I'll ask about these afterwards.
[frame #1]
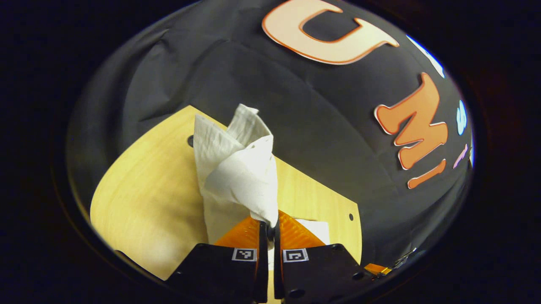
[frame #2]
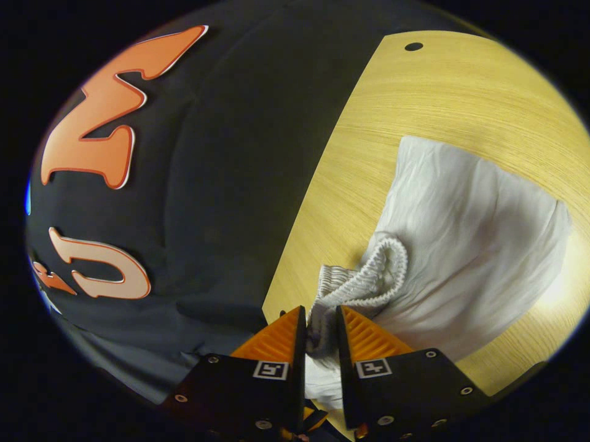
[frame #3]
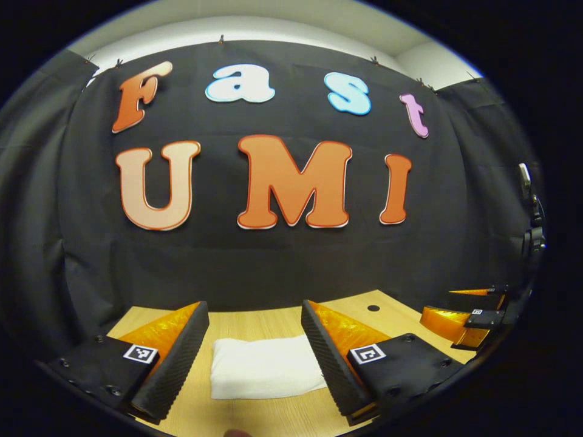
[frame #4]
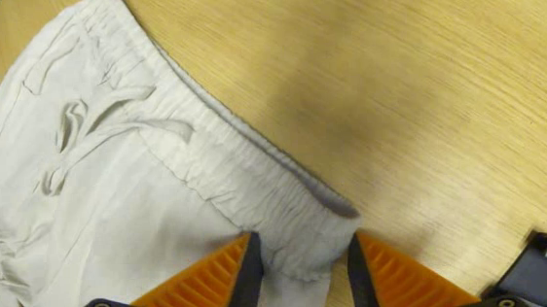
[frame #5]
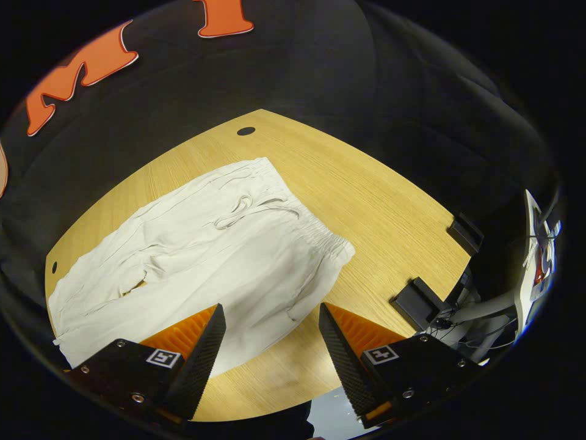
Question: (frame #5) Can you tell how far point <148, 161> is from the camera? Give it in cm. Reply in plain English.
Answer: Around 43.0cm.

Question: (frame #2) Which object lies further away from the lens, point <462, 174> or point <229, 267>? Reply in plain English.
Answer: It's point <229, 267>.

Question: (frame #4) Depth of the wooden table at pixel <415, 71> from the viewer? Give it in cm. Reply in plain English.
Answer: About 14.6cm.

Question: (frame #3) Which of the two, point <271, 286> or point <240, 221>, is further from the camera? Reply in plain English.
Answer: Point <271, 286> is deeper.

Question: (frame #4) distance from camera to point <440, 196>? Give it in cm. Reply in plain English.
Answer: 13.5cm or so.

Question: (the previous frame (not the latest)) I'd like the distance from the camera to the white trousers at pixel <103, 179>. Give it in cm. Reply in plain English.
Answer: Depth: 16.3cm.

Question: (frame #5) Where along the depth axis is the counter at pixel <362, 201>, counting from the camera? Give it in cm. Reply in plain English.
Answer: Its depth is about 31.0cm.

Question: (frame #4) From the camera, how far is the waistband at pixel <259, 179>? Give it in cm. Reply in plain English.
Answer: Its depth is about 14.9cm.

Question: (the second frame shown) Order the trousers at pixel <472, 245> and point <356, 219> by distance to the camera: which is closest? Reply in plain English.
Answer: That would be the trousers at pixel <472, 245>.

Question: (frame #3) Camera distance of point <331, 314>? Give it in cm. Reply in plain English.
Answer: It's 11.2cm away.

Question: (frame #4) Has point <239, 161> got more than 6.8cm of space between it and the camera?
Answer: Yes

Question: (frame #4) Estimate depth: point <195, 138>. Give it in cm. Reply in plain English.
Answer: Estimated at 15.7cm.

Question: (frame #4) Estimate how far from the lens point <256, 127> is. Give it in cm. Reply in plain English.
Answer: Depth: 16.0cm.

